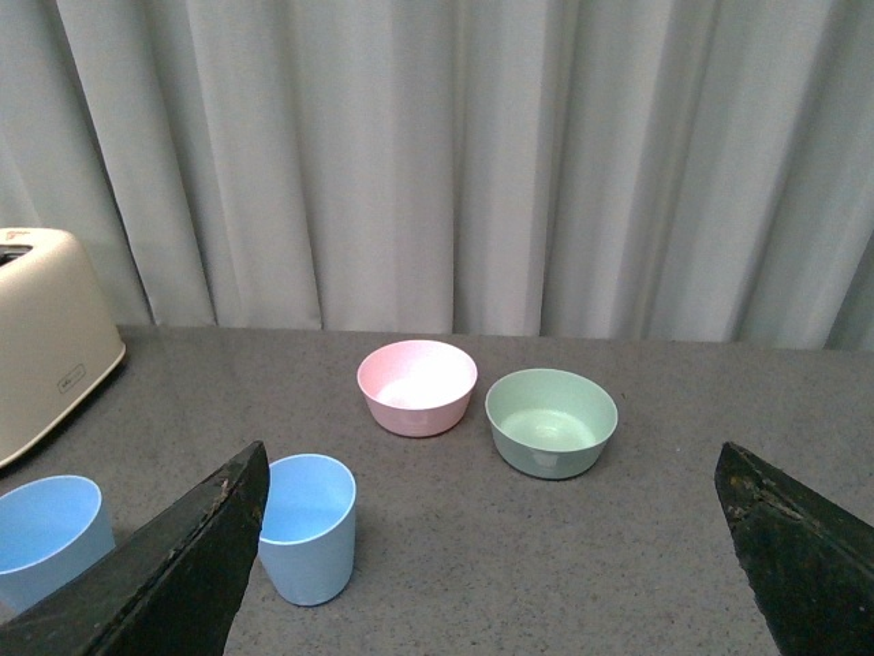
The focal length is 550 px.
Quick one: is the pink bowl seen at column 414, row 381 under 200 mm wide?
Yes.
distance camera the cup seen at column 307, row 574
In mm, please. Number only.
351
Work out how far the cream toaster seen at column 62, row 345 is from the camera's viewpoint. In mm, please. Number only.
540
